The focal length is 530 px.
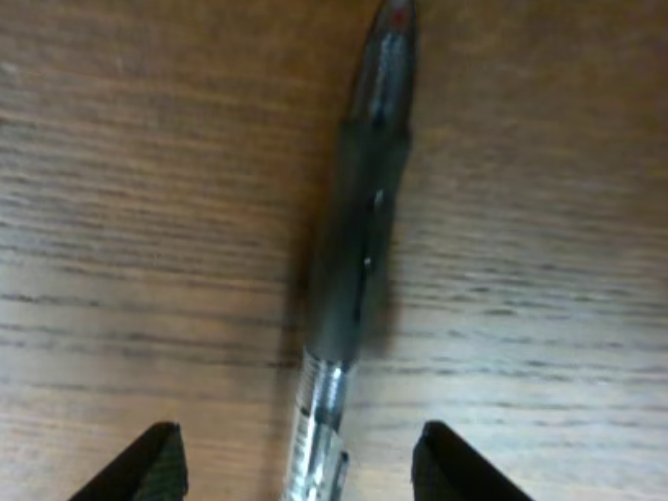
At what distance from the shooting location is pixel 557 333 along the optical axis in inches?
4.11

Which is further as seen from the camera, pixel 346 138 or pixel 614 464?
pixel 614 464

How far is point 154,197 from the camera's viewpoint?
8.6cm

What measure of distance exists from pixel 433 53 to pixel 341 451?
79 mm

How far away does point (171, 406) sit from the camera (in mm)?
107

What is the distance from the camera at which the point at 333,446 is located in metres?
0.104

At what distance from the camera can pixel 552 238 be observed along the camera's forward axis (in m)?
0.094

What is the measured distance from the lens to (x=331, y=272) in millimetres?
89

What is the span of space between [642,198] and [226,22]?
7.3 cm

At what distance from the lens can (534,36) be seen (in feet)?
0.256

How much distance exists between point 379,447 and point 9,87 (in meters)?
0.098

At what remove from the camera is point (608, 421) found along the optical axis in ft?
0.385

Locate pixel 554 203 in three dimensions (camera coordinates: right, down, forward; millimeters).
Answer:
(37, -8, 91)

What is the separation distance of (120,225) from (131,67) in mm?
26

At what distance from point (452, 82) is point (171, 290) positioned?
0.192 ft

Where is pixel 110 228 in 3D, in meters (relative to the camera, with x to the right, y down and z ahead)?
(-0.038, -0.004, 0.088)

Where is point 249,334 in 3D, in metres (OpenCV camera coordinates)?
(-0.016, 0.016, 0.100)

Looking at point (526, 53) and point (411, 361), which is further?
point (411, 361)

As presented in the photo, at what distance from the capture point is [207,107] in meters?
0.079

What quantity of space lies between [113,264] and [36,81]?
1.24 inches

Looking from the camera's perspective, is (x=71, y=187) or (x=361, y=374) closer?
(x=71, y=187)
